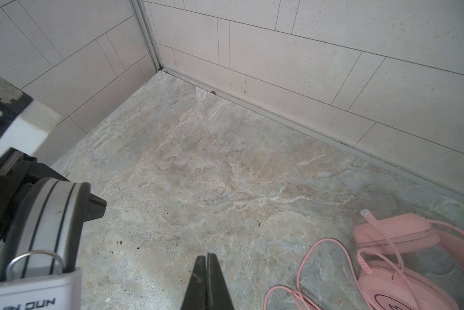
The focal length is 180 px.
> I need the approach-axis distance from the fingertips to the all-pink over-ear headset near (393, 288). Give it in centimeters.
8.6
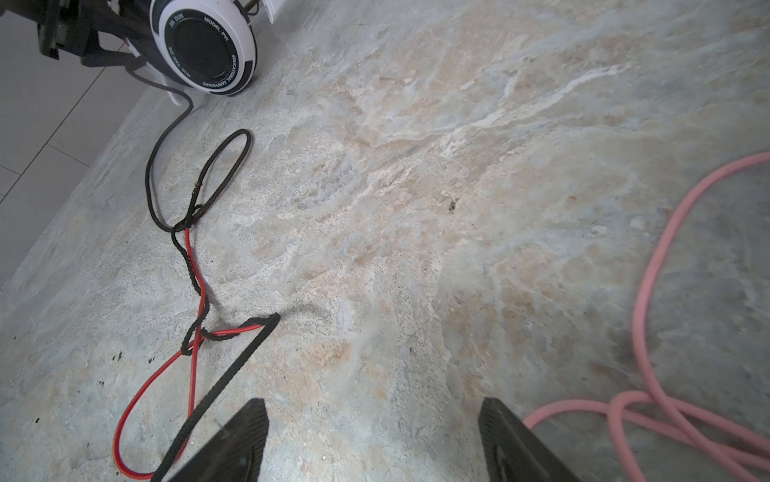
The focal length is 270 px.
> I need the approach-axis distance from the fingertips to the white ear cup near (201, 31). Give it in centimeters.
29.0
